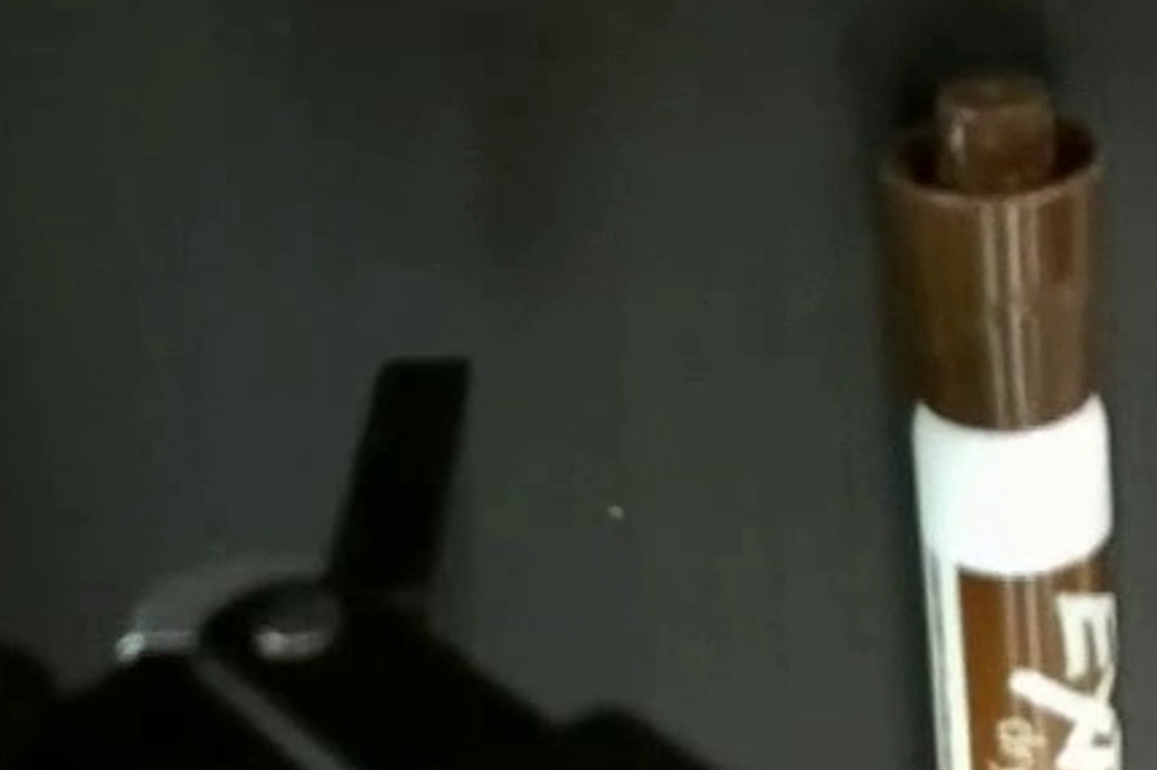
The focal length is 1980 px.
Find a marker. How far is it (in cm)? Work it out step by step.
Position in the image: (991, 181)
Edges: (916, 479), (1110, 471)
Apparent size = sqrt((1110 - 916)**2 + (479 - 471)**2) = 194 px
Actual size ~ 1.8 cm
Distance from the camera = focal length * actual size / apparent size = 1980 * 1.8 / 194 = 18.4 cm
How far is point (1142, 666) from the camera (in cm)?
20.2
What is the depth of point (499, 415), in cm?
19.0
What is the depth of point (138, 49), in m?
0.175
